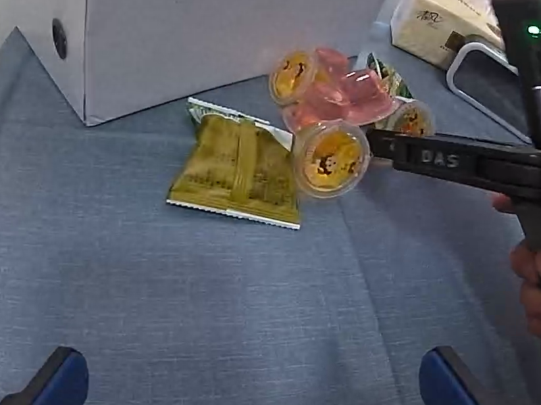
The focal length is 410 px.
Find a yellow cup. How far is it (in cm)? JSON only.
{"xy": [330, 162], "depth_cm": 22.4}
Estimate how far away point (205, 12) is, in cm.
20.9
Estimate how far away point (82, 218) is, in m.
0.185
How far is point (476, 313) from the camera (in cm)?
21.4
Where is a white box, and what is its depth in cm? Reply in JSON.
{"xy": [224, 16], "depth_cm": 22.2}
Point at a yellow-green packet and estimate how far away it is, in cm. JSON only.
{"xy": [237, 170], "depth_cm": 20.7}
